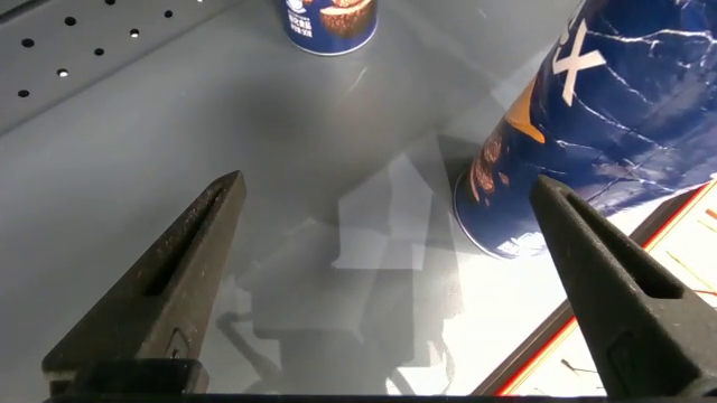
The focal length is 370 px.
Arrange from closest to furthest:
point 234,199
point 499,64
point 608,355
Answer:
1. point 608,355
2. point 234,199
3. point 499,64

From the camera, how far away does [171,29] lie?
9.23 inches

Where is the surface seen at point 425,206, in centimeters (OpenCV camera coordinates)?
(3.6, 0.0, 19.8)

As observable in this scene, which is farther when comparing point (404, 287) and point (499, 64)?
point (499, 64)

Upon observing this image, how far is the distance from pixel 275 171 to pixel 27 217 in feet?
0.450

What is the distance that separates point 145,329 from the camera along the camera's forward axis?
6.7 centimetres

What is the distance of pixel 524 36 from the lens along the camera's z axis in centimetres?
25.3

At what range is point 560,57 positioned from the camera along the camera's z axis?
0.103 meters

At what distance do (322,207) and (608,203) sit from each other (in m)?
0.129

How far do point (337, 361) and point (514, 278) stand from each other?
0.098 m

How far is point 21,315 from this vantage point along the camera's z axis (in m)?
0.180

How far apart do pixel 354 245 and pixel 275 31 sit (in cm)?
15.3

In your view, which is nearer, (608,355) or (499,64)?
(608,355)

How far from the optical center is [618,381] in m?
0.079

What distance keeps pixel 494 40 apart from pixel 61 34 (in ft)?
0.874

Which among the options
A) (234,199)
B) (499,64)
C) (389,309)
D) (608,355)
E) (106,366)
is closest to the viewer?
(106,366)

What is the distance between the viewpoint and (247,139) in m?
0.212

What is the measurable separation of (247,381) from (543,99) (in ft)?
0.556

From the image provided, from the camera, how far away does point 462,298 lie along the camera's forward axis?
0.600 feet

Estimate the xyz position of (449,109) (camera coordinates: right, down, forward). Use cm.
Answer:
(5.5, -5.9, 22.1)

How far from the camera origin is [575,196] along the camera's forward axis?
0.107 meters

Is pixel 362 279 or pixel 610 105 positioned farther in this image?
pixel 362 279

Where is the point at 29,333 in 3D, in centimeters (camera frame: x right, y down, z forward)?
(-16.3, 6.3, 17.7)
